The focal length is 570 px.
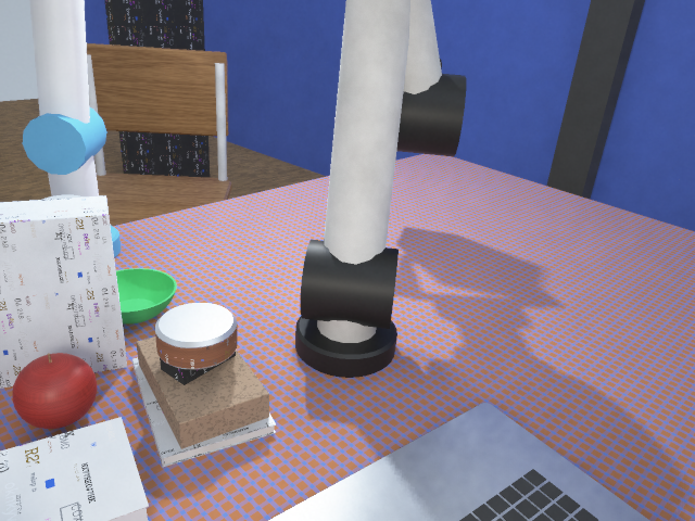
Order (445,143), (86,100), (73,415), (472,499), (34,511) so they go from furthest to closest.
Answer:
(86,100), (445,143), (73,415), (472,499), (34,511)

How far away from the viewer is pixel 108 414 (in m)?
0.621

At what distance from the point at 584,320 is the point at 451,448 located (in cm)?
39.1

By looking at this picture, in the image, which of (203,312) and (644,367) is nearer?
(203,312)

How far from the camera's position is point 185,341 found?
0.573 m

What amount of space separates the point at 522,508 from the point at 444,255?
567 millimetres

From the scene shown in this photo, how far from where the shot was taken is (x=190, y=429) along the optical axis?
56.2 cm

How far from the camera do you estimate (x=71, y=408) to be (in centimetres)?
57.1

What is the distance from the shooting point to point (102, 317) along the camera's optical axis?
0.653 meters

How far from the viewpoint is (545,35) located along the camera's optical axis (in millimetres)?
2333

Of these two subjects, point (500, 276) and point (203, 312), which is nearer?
point (203, 312)

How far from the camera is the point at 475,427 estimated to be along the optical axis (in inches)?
24.65

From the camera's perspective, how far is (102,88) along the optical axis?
5.532ft

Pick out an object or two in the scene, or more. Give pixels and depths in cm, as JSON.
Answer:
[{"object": "bowl", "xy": [143, 293], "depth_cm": 83.2}, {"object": "can", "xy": [196, 335], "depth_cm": 58.2}, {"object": "box", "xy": [205, 397], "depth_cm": 58.7}]

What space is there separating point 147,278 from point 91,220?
0.247 metres

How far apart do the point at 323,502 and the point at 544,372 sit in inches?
14.39

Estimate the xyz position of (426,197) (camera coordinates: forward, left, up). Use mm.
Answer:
(1323, -183, 148)

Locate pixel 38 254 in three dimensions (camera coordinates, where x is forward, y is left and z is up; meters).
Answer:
(0.595, 0.324, 0.006)
